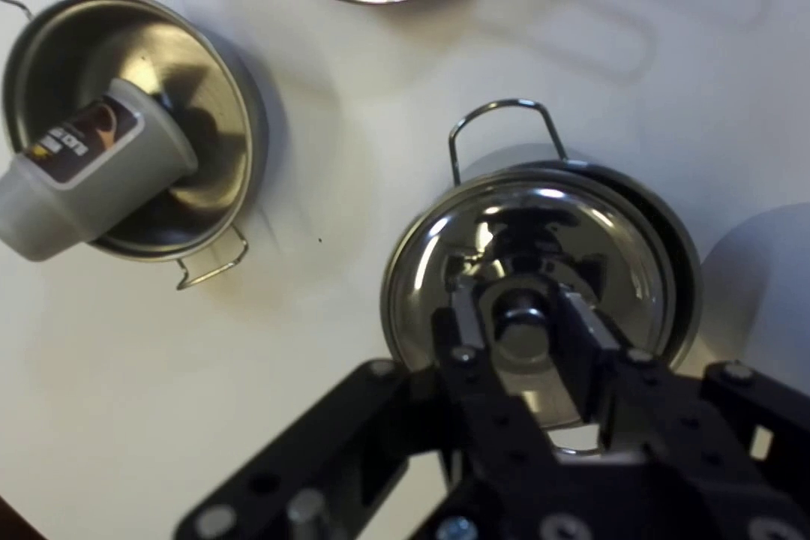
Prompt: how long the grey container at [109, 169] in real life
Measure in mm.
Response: Approximately 73 mm

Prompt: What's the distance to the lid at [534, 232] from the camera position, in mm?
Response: Approximately 177 mm

